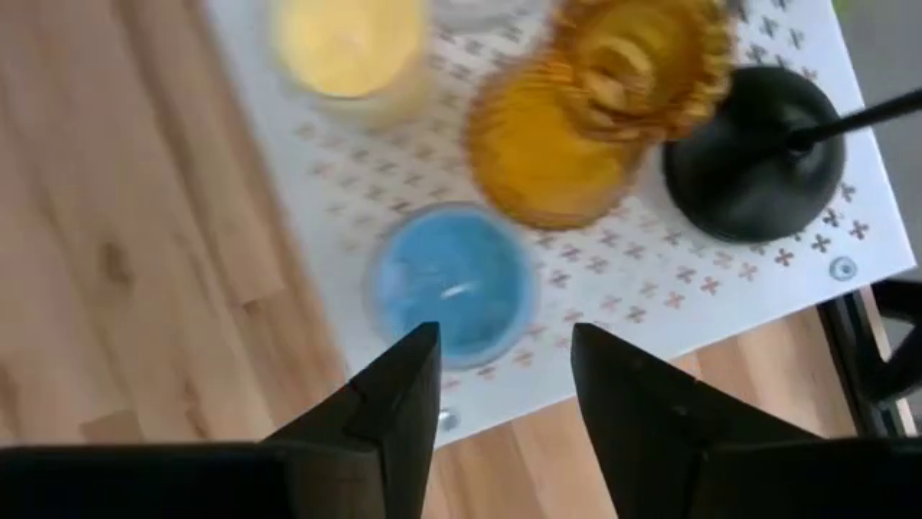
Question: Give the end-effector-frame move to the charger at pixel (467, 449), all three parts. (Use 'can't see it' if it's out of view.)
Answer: can't see it

